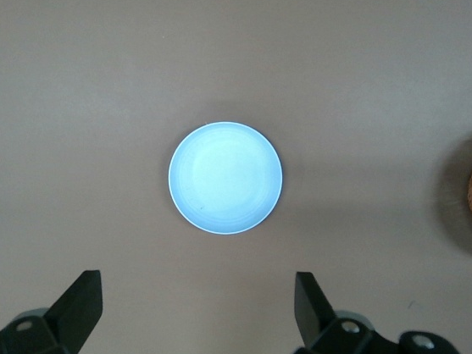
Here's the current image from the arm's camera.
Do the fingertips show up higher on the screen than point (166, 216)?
No.
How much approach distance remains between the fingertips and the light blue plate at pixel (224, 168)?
Around 0.429 m forward.
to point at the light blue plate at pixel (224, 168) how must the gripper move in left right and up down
Jog 0.021 m to the right and 0.023 m up.
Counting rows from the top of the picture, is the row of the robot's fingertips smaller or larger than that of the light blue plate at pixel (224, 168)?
The row number is larger for the robot's fingertips.
